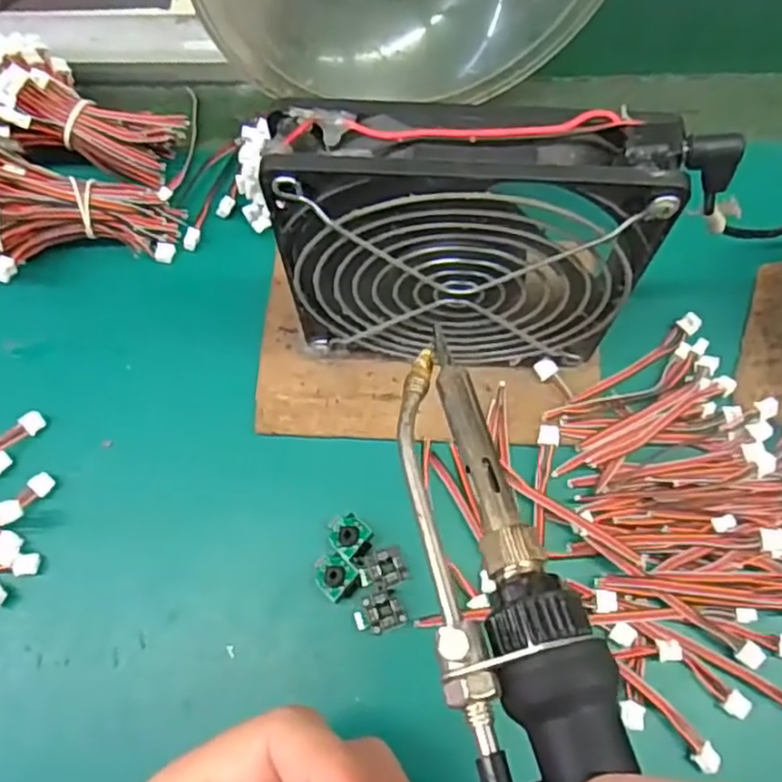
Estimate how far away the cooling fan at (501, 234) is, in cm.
24.5
